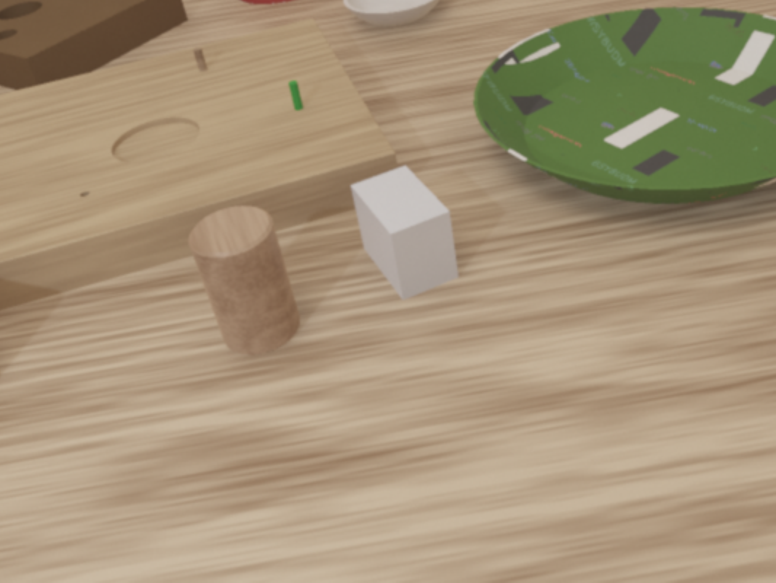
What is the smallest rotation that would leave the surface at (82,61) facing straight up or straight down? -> 90°
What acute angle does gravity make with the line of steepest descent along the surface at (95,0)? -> 90°
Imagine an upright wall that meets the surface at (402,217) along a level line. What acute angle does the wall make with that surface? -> 90°
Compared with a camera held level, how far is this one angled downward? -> 39°
